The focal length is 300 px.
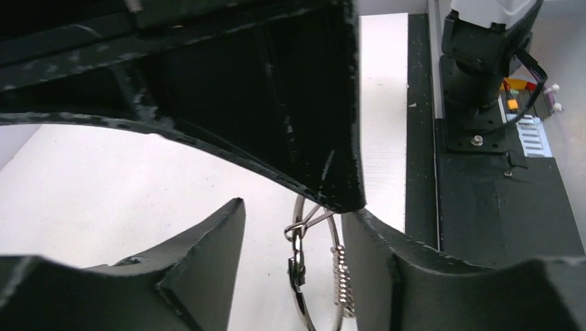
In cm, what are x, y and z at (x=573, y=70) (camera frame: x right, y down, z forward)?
(40.5, -13.8, 42.6)

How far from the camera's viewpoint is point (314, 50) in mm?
84

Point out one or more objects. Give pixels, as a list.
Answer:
- keyring (337, 273)

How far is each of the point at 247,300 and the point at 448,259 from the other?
294mm

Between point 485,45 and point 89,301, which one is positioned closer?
point 89,301

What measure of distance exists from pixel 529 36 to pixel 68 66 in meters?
0.415

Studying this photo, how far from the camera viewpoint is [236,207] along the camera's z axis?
0.429 feet

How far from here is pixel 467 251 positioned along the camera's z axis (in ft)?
1.031

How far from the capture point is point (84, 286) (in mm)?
42

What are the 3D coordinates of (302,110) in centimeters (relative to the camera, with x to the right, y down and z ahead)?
(0.3, -1.7, 9.6)

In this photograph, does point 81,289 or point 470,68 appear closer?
point 81,289

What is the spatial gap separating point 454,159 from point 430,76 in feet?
0.565

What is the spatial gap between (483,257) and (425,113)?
0.713 ft

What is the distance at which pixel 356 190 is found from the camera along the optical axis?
0.113 metres

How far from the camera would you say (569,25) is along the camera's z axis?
1.572ft

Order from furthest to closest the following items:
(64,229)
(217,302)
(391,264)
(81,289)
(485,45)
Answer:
(64,229), (485,45), (217,302), (391,264), (81,289)

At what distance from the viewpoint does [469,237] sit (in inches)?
12.66

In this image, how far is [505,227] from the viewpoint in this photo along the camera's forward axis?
1.048ft
